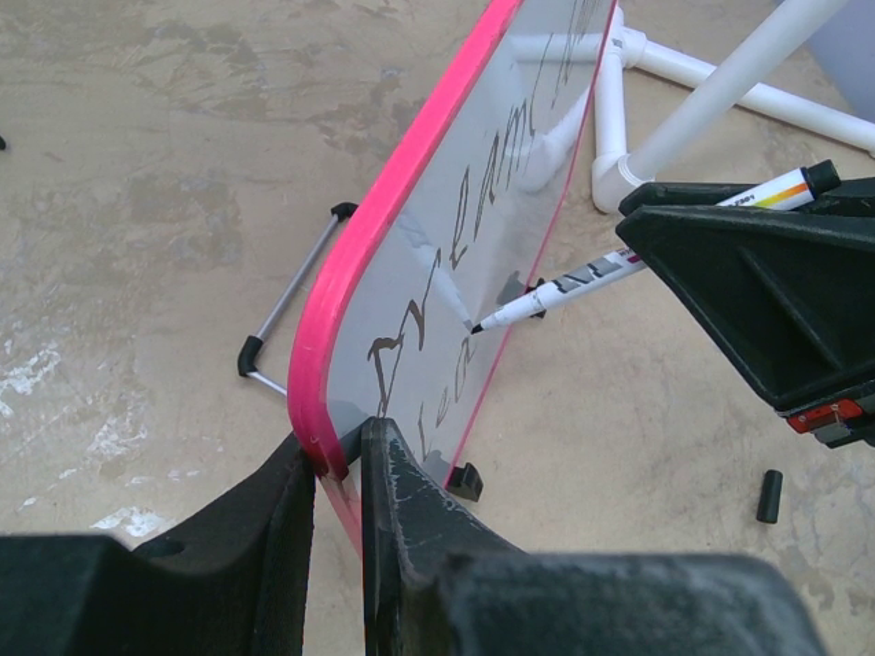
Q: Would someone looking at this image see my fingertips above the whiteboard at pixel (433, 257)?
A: no
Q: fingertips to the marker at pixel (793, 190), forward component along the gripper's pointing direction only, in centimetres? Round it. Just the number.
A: 7
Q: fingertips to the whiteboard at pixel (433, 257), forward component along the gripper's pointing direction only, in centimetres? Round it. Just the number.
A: 3
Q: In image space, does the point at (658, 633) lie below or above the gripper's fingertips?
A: below
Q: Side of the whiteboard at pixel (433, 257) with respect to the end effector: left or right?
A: right
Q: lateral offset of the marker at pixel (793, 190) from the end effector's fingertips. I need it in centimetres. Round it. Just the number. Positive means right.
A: 14
